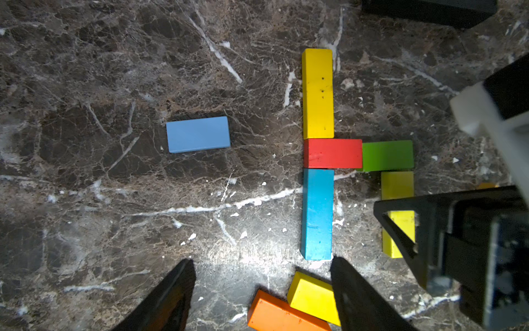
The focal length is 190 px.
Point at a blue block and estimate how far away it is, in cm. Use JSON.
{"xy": [202, 133], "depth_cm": 18.6}
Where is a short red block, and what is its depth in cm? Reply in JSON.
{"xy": [328, 153], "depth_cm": 19.6}
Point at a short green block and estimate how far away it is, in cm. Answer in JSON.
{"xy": [386, 155], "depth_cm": 20.2}
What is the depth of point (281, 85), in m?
0.208
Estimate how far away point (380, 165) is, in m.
0.202
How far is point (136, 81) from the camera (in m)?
0.195
